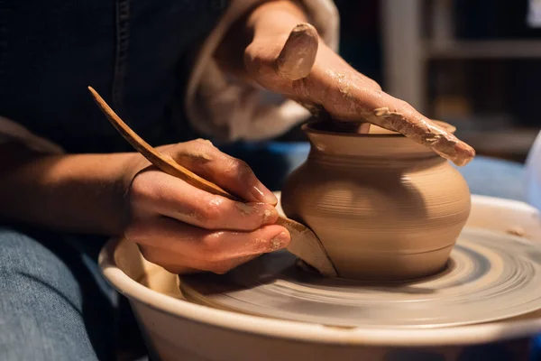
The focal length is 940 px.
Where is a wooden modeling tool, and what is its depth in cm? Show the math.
Position in the image: (169, 166)
Opposite edges: (88, 88), (335, 271)
Apparent span = sqrt((335 - 88)^2 + (271 - 88)^2) = 307 px
Physical span: about 19.1 cm
Depth = focal length * physical span / apparent span = 940 * 19.1 / 307 = 58.5 cm
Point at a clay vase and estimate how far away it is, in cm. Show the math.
Position in the image: (379, 203)
Opposite edges: (296, 169), (456, 236)
Apparent span = sqrt((456 - 296)^2 + (236 - 169)^2) = 173 px
Physical span: about 10.8 cm
Depth = focal length * physical span / apparent span = 940 * 10.8 / 173 = 58.7 cm
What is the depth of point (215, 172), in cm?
56.4
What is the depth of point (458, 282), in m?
0.592
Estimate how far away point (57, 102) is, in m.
0.723
